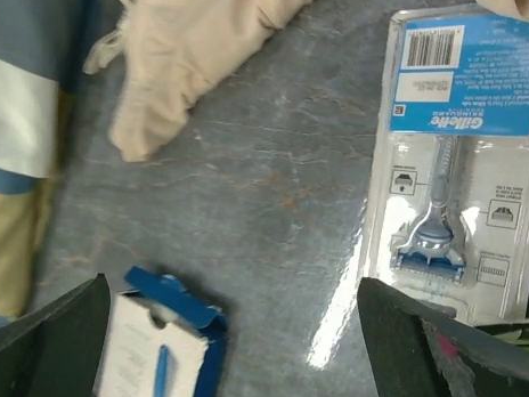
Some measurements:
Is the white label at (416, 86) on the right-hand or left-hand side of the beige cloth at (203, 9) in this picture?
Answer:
right
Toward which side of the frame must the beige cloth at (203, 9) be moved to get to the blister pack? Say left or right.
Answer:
right
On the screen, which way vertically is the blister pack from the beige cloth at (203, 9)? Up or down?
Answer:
down
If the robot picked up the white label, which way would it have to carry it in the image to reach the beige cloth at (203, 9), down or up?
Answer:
up
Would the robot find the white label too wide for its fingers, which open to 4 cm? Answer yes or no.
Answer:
No
